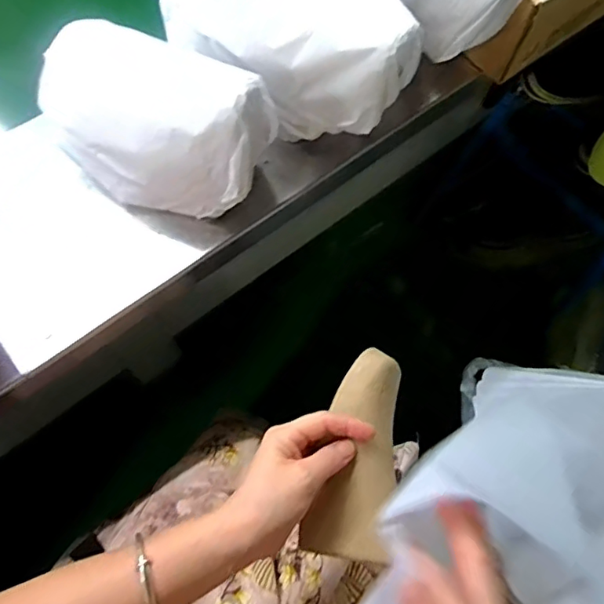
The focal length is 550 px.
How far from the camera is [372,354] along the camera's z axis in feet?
1.546

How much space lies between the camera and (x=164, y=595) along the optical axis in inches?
14.53

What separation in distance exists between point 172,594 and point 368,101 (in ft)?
1.292

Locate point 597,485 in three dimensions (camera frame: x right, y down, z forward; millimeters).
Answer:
(397, 247, 736)

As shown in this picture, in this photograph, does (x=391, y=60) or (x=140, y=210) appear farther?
(x=140, y=210)

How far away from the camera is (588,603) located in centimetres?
70.6

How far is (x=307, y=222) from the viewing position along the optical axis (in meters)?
1.047

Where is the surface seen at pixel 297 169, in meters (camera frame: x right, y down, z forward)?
(-0.004, -0.134, 0.552)

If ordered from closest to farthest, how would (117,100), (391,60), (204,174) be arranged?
(391,60) < (204,174) < (117,100)

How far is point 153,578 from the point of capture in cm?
37.0

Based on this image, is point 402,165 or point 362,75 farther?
point 402,165

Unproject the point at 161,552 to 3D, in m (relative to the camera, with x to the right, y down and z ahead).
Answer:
(-0.097, 0.173, 0.379)

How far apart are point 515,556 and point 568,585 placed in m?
0.070

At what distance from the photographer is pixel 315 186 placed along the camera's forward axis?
1.796 feet

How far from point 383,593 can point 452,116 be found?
979 millimetres

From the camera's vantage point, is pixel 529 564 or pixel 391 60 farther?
pixel 529 564

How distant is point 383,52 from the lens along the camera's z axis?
408mm

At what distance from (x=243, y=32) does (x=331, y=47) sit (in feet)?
0.269

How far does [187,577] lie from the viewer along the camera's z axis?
1.224 ft

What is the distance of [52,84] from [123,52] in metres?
0.071

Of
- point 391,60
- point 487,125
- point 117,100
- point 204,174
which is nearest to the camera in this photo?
point 391,60

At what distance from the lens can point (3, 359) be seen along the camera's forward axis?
0.468 m

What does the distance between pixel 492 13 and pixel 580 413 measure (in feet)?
1.674
